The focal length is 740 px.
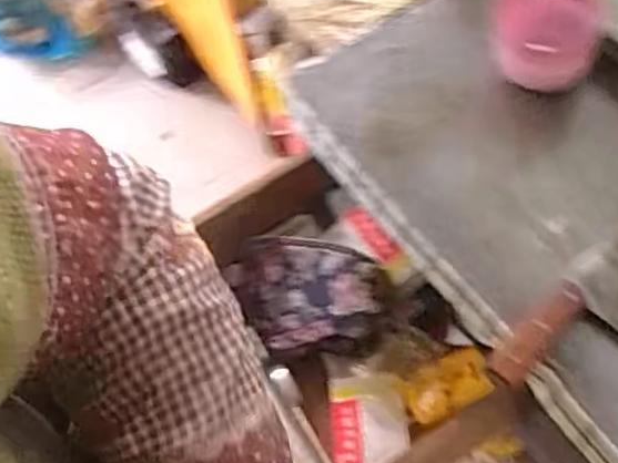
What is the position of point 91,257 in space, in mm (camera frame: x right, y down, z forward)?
(-91, 11, 323)

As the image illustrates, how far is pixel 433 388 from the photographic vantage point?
785 millimetres

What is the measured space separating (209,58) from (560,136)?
137.6cm

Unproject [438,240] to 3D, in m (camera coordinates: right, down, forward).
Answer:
(0.120, 0.009, 0.677)

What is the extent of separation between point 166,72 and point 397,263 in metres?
1.346

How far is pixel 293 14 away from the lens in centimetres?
92.1

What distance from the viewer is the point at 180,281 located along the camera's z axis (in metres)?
0.363

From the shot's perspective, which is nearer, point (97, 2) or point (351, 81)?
point (351, 81)

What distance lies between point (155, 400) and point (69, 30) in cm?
201.5

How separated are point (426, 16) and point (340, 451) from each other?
49.6 cm

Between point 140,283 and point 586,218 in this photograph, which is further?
point 586,218

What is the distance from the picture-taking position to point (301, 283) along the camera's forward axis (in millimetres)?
826

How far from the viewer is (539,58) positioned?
737mm

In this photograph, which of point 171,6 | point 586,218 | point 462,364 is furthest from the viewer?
point 171,6

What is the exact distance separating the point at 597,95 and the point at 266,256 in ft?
1.329

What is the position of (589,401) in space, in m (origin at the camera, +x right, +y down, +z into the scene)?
(0.233, 0.142, 0.593)

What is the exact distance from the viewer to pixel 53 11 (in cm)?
211.8

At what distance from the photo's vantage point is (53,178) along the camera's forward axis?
1.028 feet

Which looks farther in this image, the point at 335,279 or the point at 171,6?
the point at 171,6

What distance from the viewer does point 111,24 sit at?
2.077 m

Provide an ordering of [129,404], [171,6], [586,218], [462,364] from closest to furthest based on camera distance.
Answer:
[129,404] → [586,218] → [462,364] → [171,6]

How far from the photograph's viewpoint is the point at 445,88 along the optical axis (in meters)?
0.788

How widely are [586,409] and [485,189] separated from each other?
23.0cm
